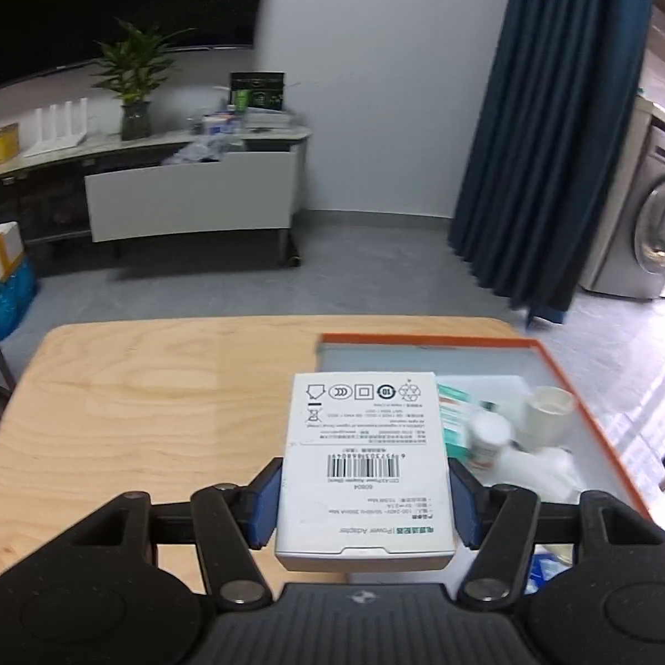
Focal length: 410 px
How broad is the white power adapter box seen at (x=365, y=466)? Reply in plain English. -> The white power adapter box seen at (x=365, y=466) is roughly 55mm across.
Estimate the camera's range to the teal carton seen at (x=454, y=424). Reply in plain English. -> The distance between the lens and the teal carton seen at (x=454, y=424) is 289mm.
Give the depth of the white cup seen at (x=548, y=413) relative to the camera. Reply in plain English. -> In this image, the depth of the white cup seen at (x=548, y=413) is roughly 311mm.
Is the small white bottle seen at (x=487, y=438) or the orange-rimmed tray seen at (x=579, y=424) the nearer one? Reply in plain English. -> Between the small white bottle seen at (x=487, y=438) and the orange-rimmed tray seen at (x=579, y=424), the lens is nearest to the small white bottle.
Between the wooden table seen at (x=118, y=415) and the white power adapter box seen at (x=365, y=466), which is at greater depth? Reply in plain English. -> Of the pair the wooden table seen at (x=118, y=415) and the white power adapter box seen at (x=365, y=466), the one farther out is the wooden table.
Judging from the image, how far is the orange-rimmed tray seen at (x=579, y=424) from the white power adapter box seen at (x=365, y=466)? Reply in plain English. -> The Euclidean distance from the orange-rimmed tray seen at (x=579, y=424) to the white power adapter box seen at (x=365, y=466) measures 292mm.
